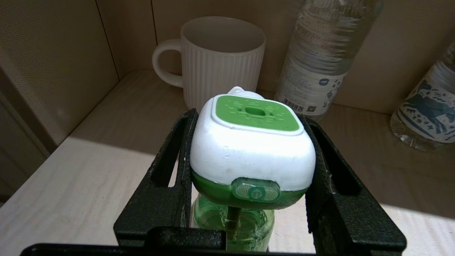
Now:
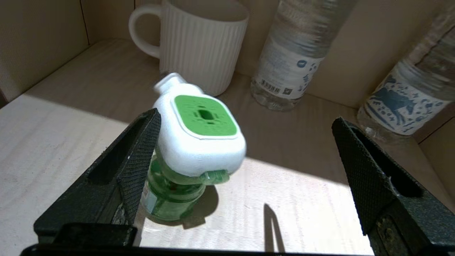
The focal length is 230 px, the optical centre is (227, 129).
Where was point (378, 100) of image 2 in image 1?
[412, 108]
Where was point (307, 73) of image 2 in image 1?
[330, 90]
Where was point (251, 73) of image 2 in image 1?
[273, 90]
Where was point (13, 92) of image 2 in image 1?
[60, 135]
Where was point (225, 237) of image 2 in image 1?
out of view
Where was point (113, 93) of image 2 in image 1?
[144, 127]
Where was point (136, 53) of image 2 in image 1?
[161, 82]
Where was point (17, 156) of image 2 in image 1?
[69, 197]
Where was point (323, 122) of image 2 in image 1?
[352, 137]
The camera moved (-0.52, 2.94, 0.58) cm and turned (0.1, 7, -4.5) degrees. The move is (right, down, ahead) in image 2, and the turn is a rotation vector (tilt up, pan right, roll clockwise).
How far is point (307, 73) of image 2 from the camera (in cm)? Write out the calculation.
In image 1: (330, 90)
Lens distortion: small
Without the rotation = (330, 90) rotated by (-0.1, -7, 4.5) degrees = (300, 99)
Disparity in y = 99 - 73 = 26 px
Pixels from centre = 99 - 129 = -30 px
Depth = (focal length × move down - pixels from centre × move ahead) / disparity = (230 × 2.94 - (-30) × 0.58) / 26 = (676.2 - (-17.4)) / 26 = 693.6 / 26 = 26.7 cm
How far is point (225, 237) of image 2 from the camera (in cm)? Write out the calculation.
In image 1: out of view, so can't triangulate
Estimated depth ≈ 16.7 cm
